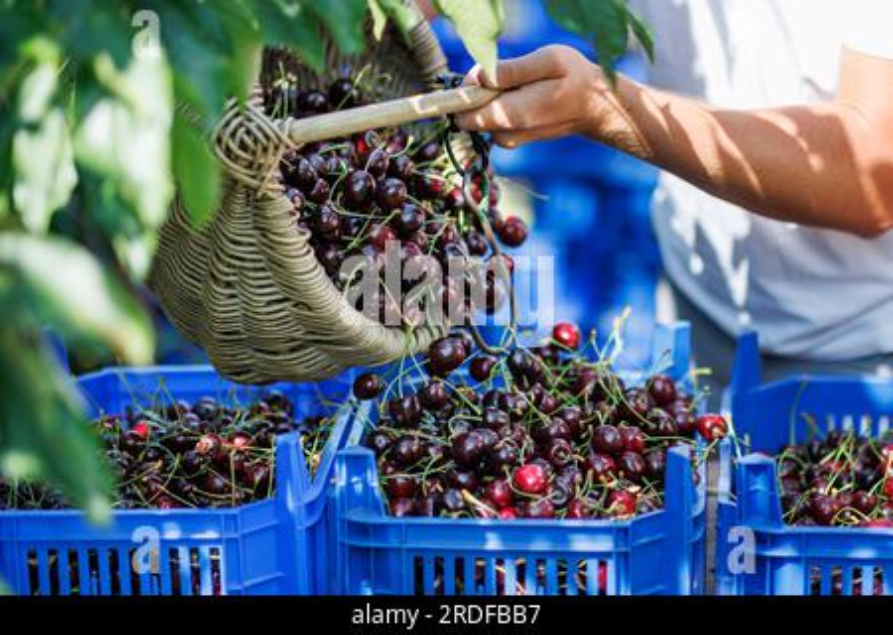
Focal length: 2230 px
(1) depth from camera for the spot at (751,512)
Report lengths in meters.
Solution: 1.64
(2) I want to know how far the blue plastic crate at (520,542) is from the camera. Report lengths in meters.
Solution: 1.61
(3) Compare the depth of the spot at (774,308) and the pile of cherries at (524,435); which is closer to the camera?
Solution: pile of cherries at (524,435)
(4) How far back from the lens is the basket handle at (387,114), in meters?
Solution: 1.63
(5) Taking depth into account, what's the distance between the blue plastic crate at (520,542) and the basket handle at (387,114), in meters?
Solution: 0.33
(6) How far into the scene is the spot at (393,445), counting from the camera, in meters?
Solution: 1.77
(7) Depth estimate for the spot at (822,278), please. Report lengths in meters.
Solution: 2.03
